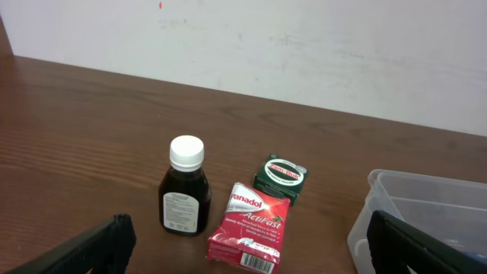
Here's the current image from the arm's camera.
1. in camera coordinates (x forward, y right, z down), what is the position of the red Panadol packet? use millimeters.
[236, 1, 98]
